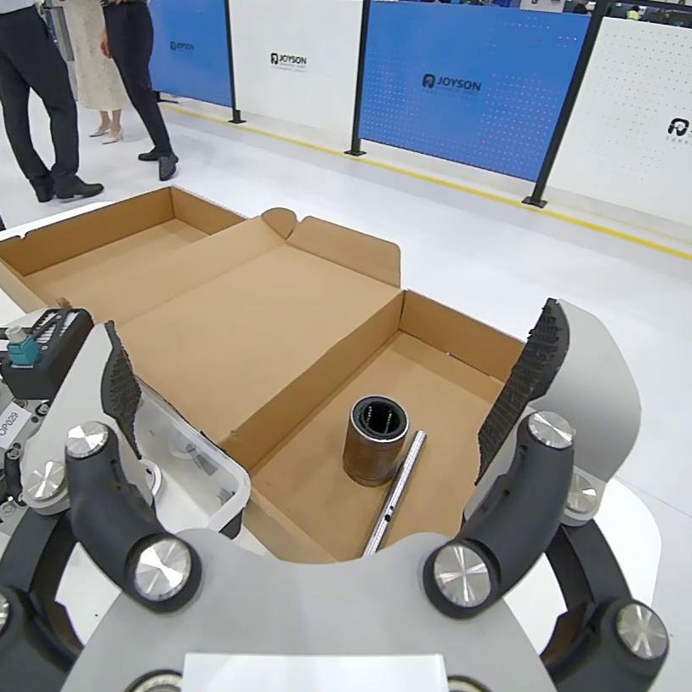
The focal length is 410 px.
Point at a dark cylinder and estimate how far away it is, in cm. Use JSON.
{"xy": [374, 443], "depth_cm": 33.9}
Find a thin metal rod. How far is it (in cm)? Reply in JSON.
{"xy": [396, 490], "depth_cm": 36.3}
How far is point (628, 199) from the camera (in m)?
2.354
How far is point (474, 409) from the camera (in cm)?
45.1
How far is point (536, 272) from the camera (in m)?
1.940
